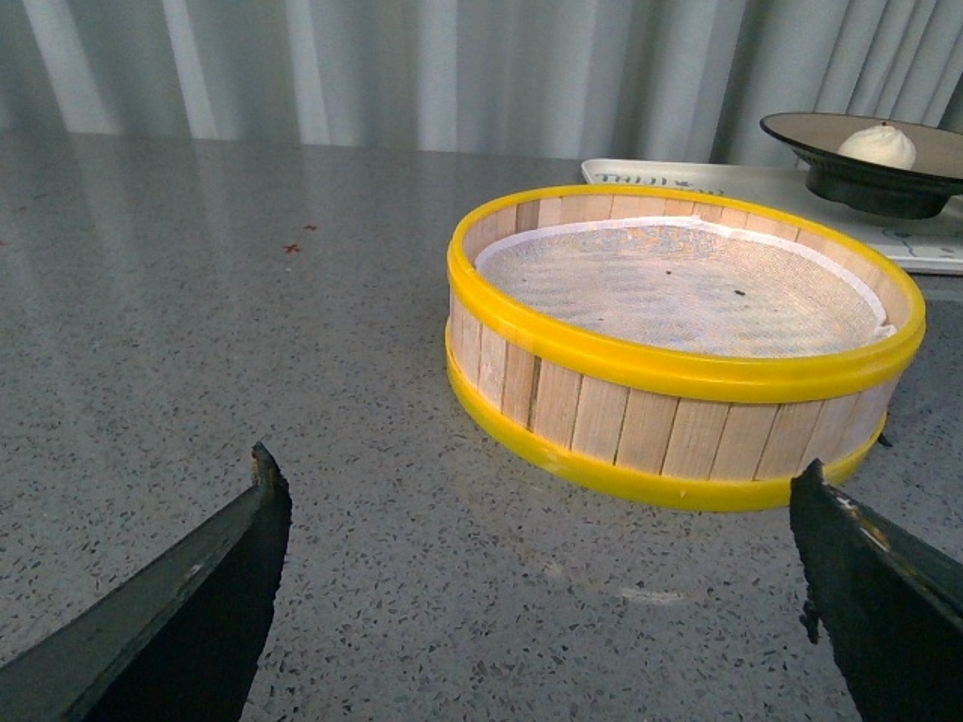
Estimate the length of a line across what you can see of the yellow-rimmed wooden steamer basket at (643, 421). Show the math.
Real size: about 18.0 cm
Edge pixels: (450, 303), (891, 391)
Size in pixels = sqrt((891 - 450)^2 + (391 - 303)^2) = 450 px
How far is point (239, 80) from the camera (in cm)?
70.7
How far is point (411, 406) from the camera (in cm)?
28.3
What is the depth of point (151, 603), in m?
0.068
